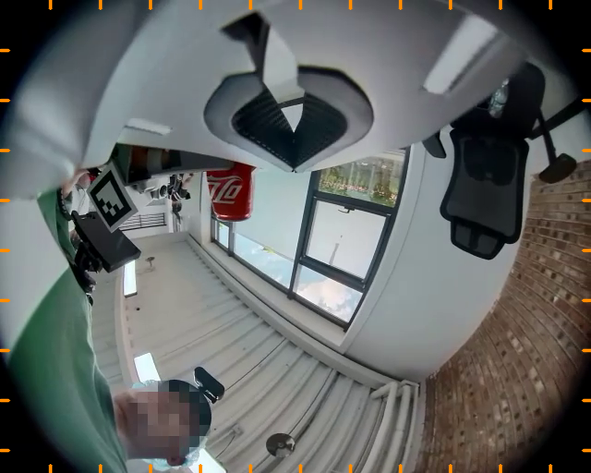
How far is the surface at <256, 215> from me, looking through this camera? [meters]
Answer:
2.18 m.
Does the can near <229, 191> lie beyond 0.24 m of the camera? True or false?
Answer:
False.
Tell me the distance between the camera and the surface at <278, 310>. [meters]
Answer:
1.78 m.
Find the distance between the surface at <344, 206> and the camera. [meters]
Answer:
1.43 m.
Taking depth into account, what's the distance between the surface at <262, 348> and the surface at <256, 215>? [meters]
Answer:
1.89 m.
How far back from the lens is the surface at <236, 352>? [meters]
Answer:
1.30 m.
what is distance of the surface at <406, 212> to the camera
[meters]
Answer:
0.88 m.
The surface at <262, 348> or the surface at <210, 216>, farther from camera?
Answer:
The surface at <210, 216>.
